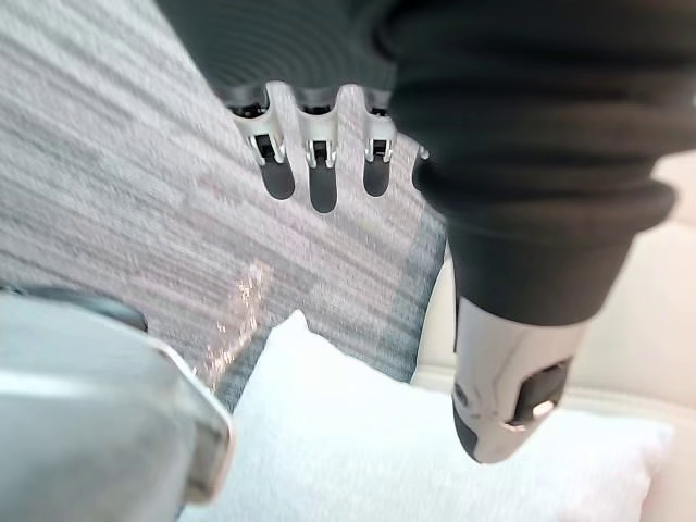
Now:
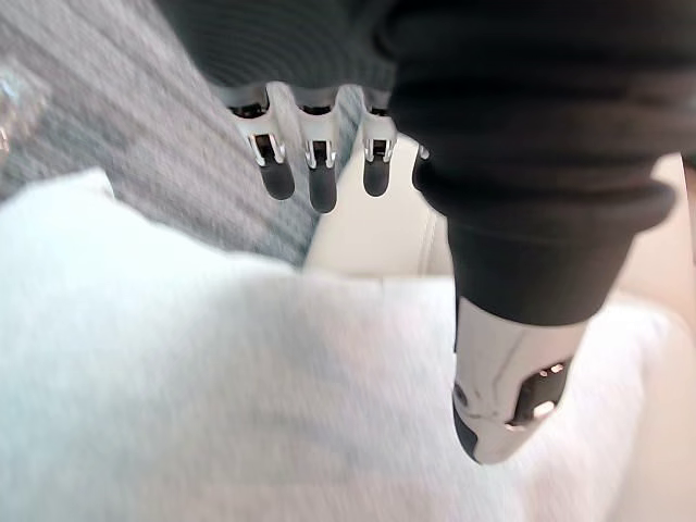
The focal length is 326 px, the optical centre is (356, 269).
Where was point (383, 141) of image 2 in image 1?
on the gripper
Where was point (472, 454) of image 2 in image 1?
on the gripper
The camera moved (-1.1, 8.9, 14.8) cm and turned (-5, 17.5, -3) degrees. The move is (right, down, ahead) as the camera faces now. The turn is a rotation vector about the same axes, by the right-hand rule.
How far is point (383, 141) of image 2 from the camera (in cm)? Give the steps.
Match in image 1: it moves with the camera, so can't triangulate
Estimated depth ≈ 14.6 cm
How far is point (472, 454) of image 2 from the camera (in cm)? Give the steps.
Match in image 1: it moves with the camera, so can't triangulate
Estimated depth ≈ 8.5 cm
